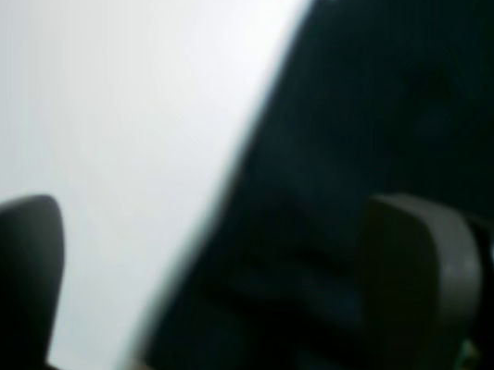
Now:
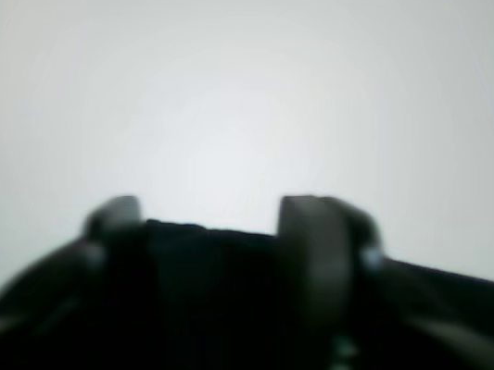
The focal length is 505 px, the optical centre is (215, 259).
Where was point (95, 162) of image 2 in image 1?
out of view
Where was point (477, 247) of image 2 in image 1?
out of view
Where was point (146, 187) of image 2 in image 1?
out of view
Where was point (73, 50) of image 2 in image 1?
out of view
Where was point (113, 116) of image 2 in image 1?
out of view
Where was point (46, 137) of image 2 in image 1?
out of view
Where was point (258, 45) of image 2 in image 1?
out of view
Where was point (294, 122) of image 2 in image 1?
out of view
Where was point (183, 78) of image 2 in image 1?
out of view
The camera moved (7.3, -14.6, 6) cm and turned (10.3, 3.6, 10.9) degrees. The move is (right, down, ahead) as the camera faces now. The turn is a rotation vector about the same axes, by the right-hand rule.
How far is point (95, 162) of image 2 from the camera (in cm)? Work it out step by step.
Match in image 1: out of view, so can't triangulate
Depth by eye ≈ 15.8 cm
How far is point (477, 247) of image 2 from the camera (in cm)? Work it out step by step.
Match in image 1: out of view, so can't triangulate
Depth by eye ≈ 15.7 cm
